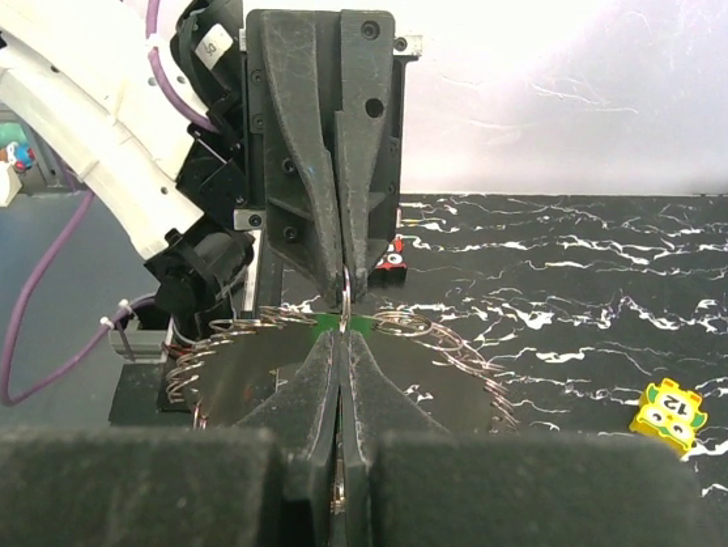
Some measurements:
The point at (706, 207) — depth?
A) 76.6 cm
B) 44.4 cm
A
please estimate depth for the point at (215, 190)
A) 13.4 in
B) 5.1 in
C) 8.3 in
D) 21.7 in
A
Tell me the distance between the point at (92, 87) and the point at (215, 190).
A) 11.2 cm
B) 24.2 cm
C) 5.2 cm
A
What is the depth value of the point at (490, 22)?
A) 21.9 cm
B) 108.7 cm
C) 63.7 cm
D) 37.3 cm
C
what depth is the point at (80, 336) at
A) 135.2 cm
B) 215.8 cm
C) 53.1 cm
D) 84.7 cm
C
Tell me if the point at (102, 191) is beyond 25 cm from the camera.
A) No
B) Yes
B
